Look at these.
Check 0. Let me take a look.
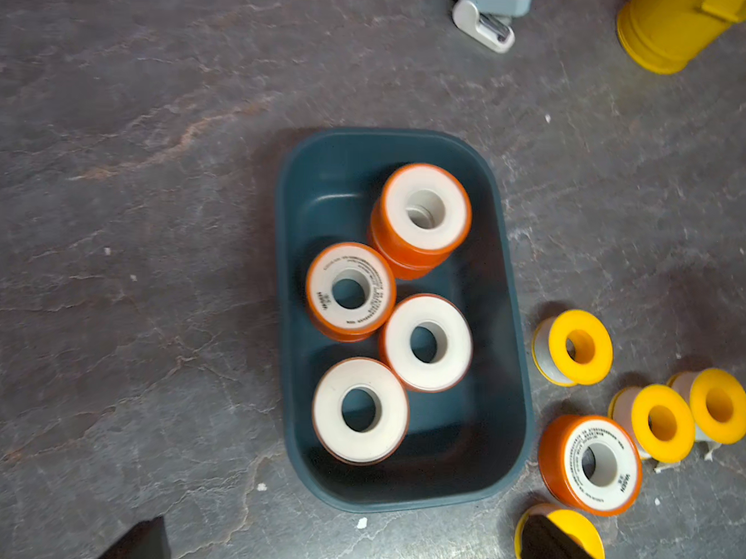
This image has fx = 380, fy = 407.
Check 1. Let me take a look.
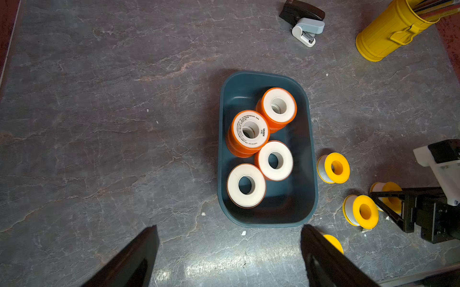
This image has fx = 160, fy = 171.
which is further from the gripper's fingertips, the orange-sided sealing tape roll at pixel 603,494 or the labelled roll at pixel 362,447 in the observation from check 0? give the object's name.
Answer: The orange-sided sealing tape roll.
